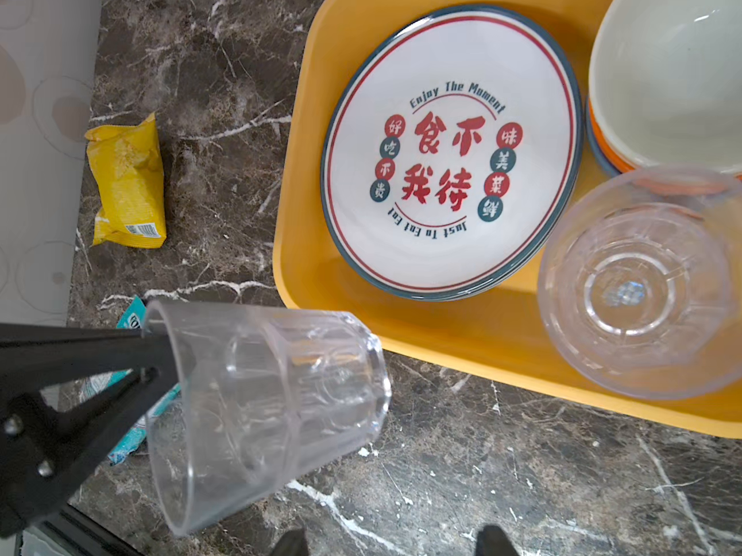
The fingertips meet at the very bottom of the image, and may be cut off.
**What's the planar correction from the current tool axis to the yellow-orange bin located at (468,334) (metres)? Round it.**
0.06 metres to the right, then 0.06 metres down

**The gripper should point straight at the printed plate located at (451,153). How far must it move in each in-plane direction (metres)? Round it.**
0.05 metres to the right, then 0.07 metres up

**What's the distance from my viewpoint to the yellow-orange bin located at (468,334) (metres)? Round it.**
around 0.31 metres

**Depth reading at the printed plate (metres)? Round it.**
around 0.30 metres

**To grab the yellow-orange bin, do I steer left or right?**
right

